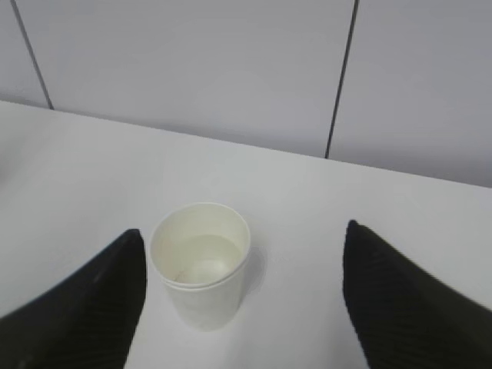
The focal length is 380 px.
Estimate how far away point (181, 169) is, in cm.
46.2
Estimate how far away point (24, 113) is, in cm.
55.6
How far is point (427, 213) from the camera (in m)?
0.404
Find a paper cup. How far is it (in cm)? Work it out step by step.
Position in the image: (201, 245)
Opposite edges: (185, 321), (209, 203)
Size in the image = sqrt((209 - 185)^2 + (321 - 203)^2) = 120 px
Real size ≈ 9.4 cm
Distance from the camera = focal length * real size / size in the image = 380 * 9.4 / 120 = 29.8 cm
